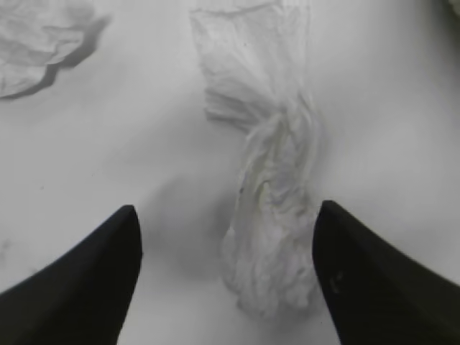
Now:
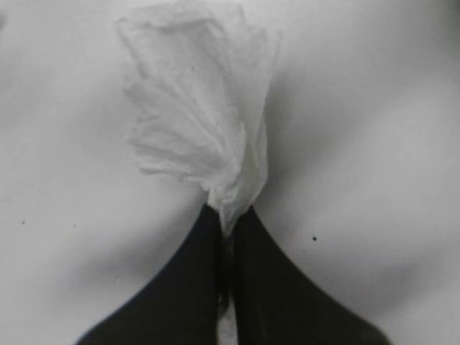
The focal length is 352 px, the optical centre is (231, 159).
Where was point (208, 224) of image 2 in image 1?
on the gripper
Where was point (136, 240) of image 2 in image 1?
[182, 199]
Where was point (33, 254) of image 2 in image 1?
[96, 207]
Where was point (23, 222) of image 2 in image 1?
[92, 179]
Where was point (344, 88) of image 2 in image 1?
[357, 79]
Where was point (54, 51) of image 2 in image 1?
[135, 42]
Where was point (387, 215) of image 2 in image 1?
[388, 187]
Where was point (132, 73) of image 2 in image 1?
[193, 61]
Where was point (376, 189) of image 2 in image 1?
[380, 163]
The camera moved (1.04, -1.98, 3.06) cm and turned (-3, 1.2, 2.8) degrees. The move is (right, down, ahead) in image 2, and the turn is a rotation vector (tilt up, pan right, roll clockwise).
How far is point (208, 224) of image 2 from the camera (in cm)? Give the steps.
Match in image 1: it moves with the camera, so can't triangulate
Depth ~ 10.1 cm
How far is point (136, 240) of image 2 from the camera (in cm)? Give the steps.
Match in image 1: (182, 199)
Lens distortion: small
With the camera's turn undone = (182, 199) rotated by (3, -1.2, -2.8) degrees = (176, 183)
Parallax in y = 183 - 240 = -57 px
Pixels from centre = 183 - 159 = 24 px
Depth = (focal length * move down - pixels from centre * move ahead) / parallax = (352 * (-1.98) - 24 * 3.06) / (-57) = (-696.96 - 73.44) / (-57) = -770.4 / (-57) = 13.5 cm
